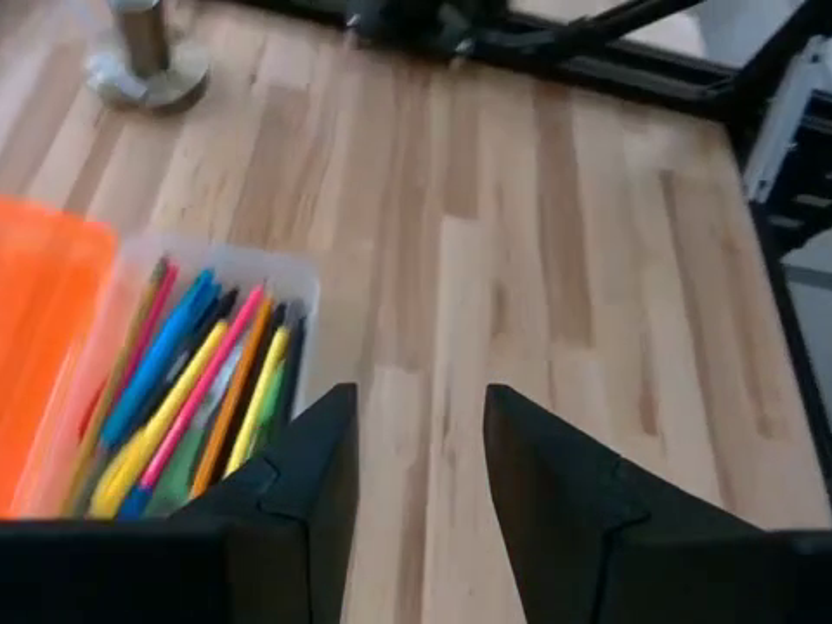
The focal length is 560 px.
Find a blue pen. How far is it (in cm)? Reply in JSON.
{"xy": [191, 305], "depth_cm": 37.5}
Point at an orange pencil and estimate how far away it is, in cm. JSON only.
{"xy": [241, 378], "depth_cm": 36.2}
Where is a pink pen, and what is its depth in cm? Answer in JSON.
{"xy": [153, 474], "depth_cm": 31.9}
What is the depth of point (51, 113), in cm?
44.2
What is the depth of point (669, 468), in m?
0.41
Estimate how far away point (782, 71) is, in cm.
54.8
